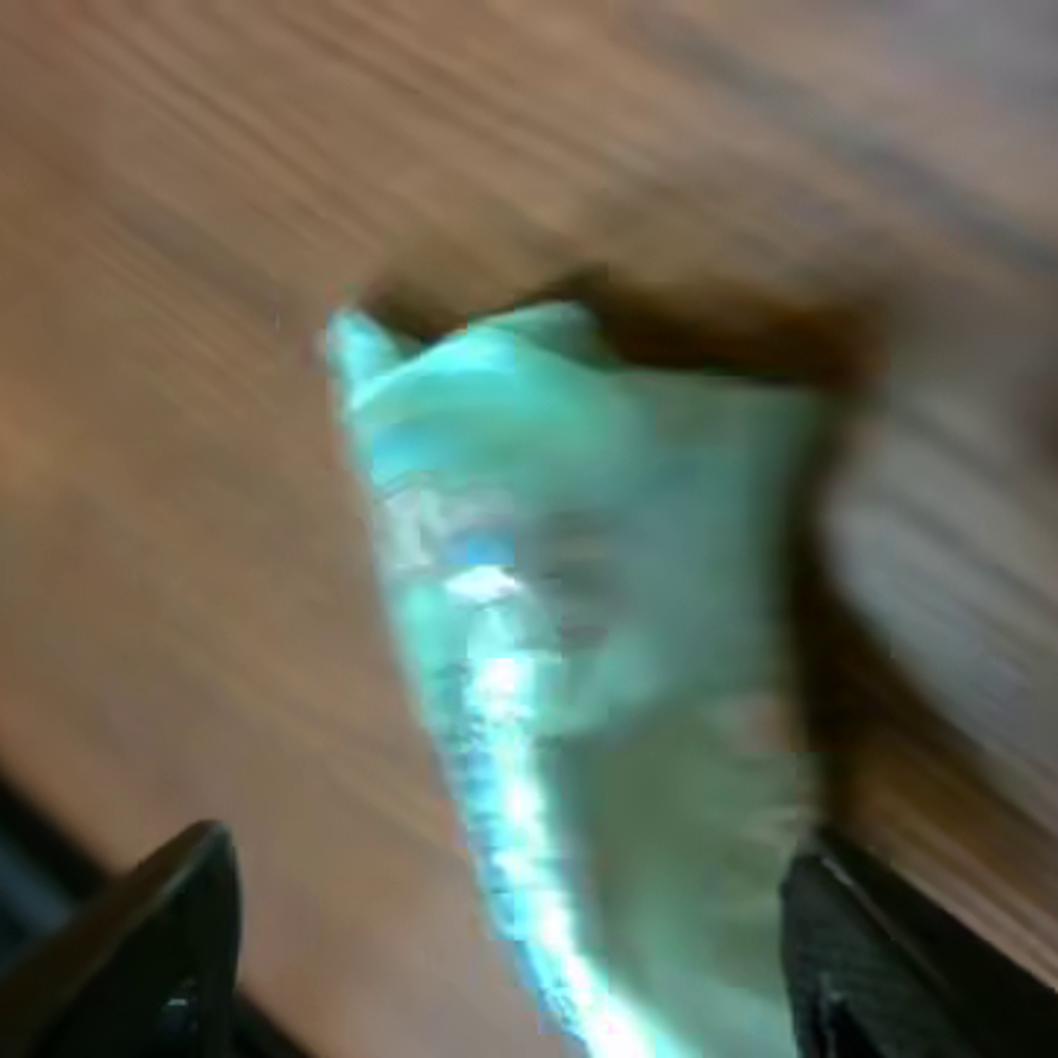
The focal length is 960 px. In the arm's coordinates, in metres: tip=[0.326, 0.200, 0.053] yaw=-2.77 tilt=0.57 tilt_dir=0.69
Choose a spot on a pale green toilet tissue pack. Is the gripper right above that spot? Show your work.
Pale green toilet tissue pack: pixel (577, 474)
Spot straight below the gripper: (624, 707)
Gap right in the picture: about -0.010 m
Gap up in the picture: about 0.026 m
Picture right, in the arm's axes = (cos(yaw), sin(yaw)) = (cos(-2.77), sin(-2.77)) = (-0.932, -0.363)
Picture up, in the arm's axes = (-sin(yaw), cos(yaw)) = (0.363, -0.932)
Move = gap right * picture right + gap up * picture up = -0.010 * (-0.932, -0.363) + 0.026 * (0.363, -0.932) = (0.019, -0.021) m
Goal = tip + move = (0.326, 0.200) + (0.019, -0.021) = (0.345, 0.179) m
Distance to move = sqrt(0.019^2 + (-0.021)^2) = 0.028 m
Lined up (within 0.02 m)? 0.028 >= 0.02, so no
